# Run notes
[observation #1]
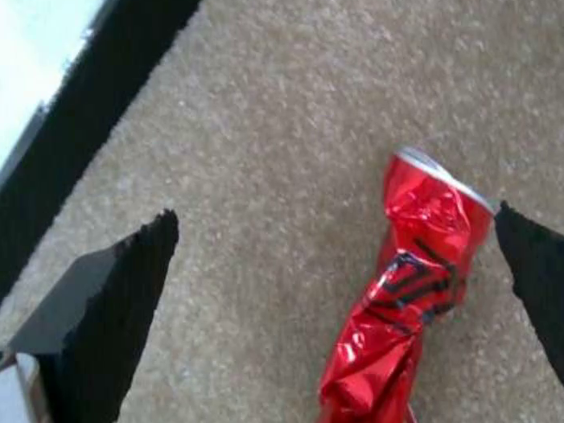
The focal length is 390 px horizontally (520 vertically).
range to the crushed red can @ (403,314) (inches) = 6.7
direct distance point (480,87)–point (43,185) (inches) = 12.5
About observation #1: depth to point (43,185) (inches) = 12.6
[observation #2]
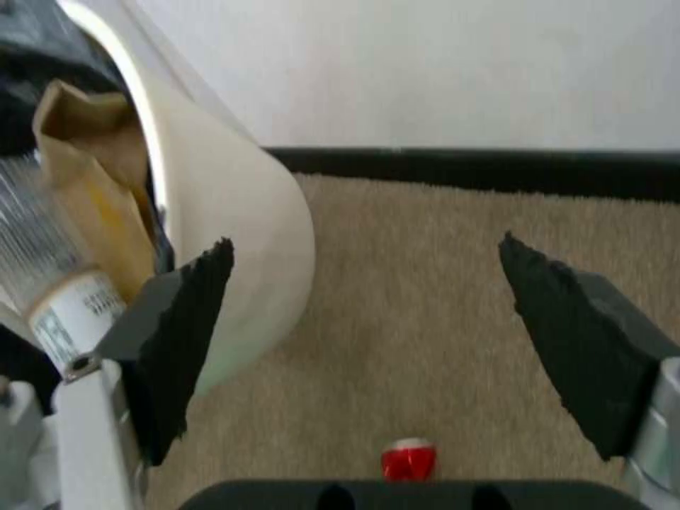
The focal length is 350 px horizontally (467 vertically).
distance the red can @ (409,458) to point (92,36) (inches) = 14.0
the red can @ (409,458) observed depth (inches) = 13.2
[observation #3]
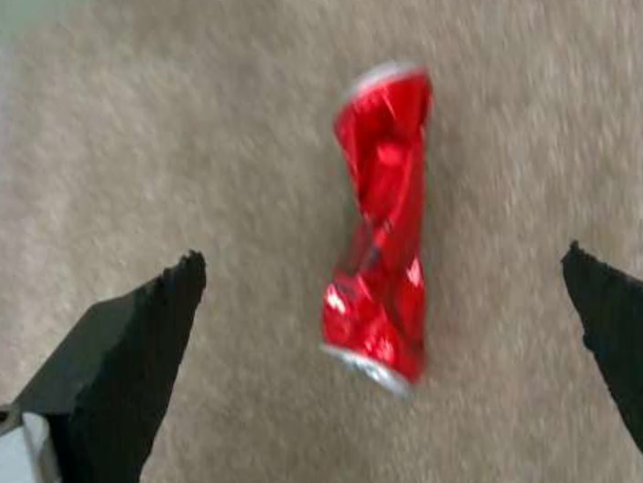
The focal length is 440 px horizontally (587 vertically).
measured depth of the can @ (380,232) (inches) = 8.5
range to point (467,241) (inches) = 9.5
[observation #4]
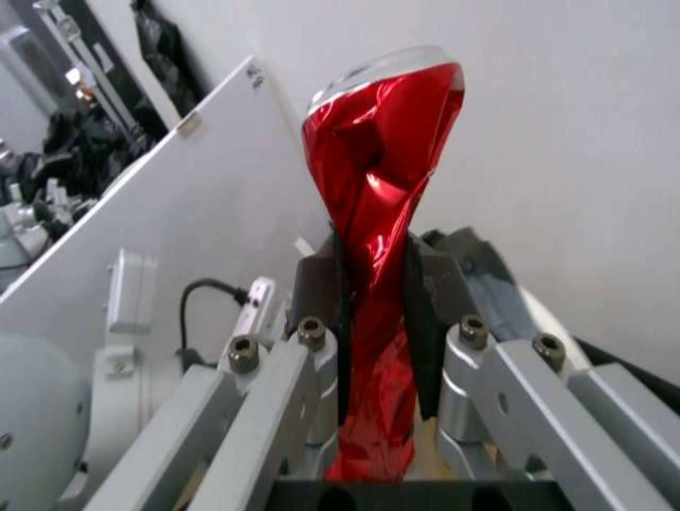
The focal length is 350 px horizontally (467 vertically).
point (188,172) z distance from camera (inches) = 26.3
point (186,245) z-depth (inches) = 27.0
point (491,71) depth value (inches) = 14.5
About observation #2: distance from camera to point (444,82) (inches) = 15.9
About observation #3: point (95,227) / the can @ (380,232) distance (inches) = 10.2
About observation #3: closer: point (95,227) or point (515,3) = point (515,3)
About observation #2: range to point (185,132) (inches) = 8.5
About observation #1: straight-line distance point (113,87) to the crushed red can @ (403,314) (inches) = 10.0
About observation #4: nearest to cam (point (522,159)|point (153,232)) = point (522,159)
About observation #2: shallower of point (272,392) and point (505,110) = point (505,110)
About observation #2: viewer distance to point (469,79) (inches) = 15.1
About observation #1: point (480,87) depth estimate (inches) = 8.4
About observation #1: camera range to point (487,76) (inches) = 8.3
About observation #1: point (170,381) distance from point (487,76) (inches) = 9.4
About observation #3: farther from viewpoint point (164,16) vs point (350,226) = point (164,16)
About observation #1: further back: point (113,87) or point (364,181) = point (113,87)
